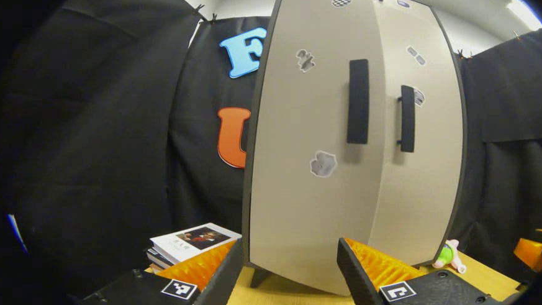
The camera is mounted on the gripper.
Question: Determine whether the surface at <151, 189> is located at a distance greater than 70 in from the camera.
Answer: No

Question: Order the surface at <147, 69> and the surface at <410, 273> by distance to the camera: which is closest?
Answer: Should be the surface at <410, 273>.

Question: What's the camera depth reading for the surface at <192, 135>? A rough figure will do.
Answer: Estimated at 32 in.

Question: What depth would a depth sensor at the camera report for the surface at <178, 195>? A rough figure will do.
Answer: The depth is 33 in.

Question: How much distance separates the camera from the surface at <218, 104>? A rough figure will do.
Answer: Roughly 33 in.

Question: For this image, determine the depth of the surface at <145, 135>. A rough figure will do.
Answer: Looks like 28 in.

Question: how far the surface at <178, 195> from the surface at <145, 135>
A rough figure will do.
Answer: Roughly 14 in in a straight line.

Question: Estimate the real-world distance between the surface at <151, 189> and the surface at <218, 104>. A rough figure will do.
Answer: That's roughly 21 in.

